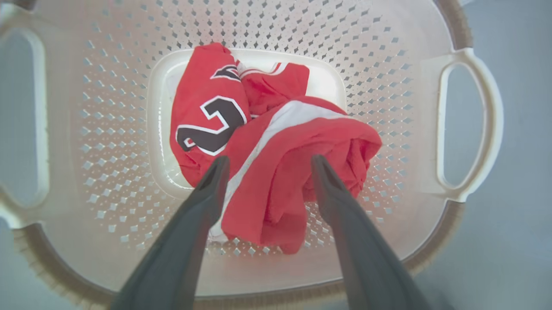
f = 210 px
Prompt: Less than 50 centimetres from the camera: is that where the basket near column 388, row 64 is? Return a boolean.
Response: true

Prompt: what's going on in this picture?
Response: a gripper is held over a pale basket with a red and white garment lying in the bottom.

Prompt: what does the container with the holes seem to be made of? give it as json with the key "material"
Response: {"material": "plastic"}

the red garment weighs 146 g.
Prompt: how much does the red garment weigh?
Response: 146 g

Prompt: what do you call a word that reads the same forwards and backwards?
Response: a palindrome

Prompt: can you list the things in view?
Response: there's a laundry basket, some red and white clothing with a number on it, and two dark gripper fingers.

